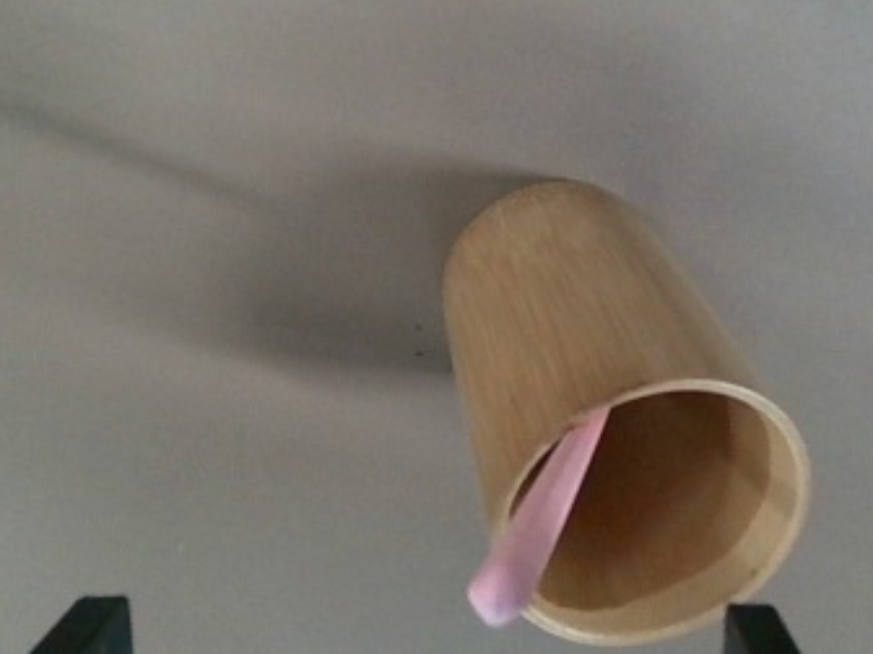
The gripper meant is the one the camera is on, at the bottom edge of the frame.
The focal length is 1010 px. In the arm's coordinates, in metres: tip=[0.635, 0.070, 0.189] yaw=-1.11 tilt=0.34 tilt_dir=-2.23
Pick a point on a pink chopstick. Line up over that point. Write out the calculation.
Pink chopstick: at (546, 530)
Spot straight below the gripper: (375, 212)
Error right in the image ≈ 0.030 m
Error up in the image ≈ -0.029 m
Image right, in the arm's axes = (cos(yaw), sin(yaw)) = (cos(-1.11), sin(-1.11)) = (0.445, -0.896)
Image up, in the arm's axes = (-sin(yaw), cos(yaw)) = (0.896, 0.445)
Move = error right × image right + error up × image up = 0.030 × (0.445, -0.896) + (-0.029) × (0.896, 0.445) = (-0.013, -0.040) m
New position = tip + move = (0.635, 0.070) + (-0.013, -0.040) = (0.622, 0.030) m
Length of the move = √((-0.013)² + (-0.040)²) = 0.042 m
Lined up to begin with (within 0.02 m)? 0.042 ≥ 0.02, so no
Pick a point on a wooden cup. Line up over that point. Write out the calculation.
Wooden cup: at (572, 336)
Spot straight below the gripper: (375, 212)
Error right in the image ≈ 0.045 m
Error up in the image ≈ -0.002 m
Image right, in the arm's axes = (cos(yaw), sin(yaw)) = (cos(-1.11), sin(-1.11)) = (0.445, -0.896)
Image up, in the arm's axes = (-sin(yaw), cos(yaw)) = (0.896, 0.445)
Move = error right × image right + error up × image up = 0.045 × (0.445, -0.896) + (-0.002) × (0.896, 0.445) = (0.018, -0.041) m
New position = tip + move = (0.635, 0.070) + (0.018, -0.041) = (0.653, 0.029) m
Length of the move = √(0.018² + (-0.041)²) = 0.045 m
Lined up to begin with (within 0.02 m)? 0.045 ≥ 0.02, so no
